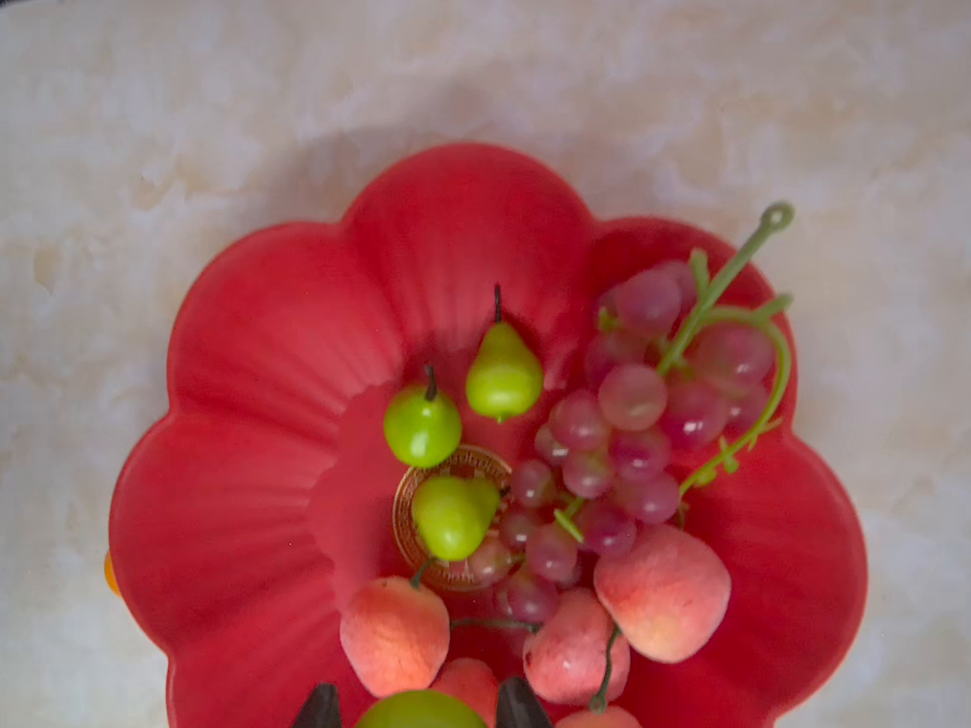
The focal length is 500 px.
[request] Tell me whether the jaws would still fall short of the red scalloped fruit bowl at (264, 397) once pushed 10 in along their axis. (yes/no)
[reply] No.
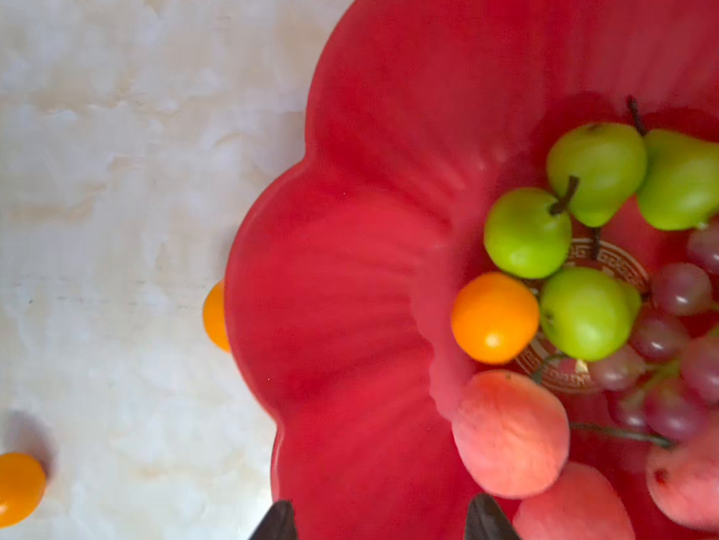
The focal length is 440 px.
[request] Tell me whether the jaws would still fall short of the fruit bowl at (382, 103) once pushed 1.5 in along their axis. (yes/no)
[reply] Yes.
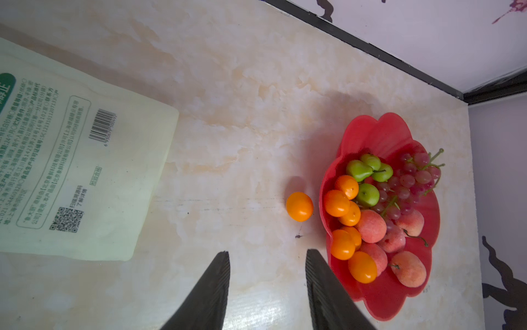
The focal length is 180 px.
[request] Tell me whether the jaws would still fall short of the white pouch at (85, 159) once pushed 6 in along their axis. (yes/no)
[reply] No.
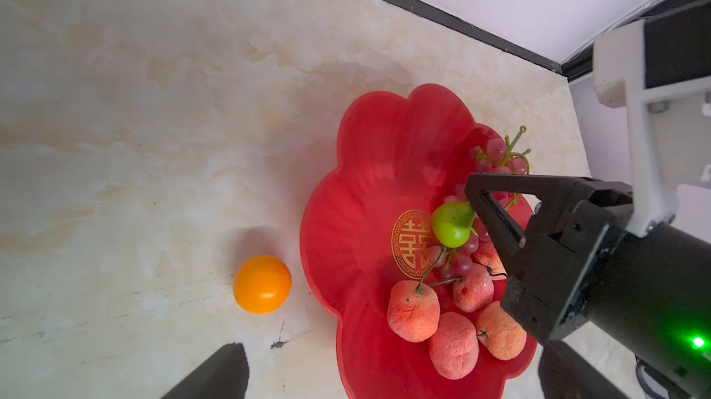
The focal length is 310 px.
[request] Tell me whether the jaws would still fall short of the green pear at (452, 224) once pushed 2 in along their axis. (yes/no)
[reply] Yes.
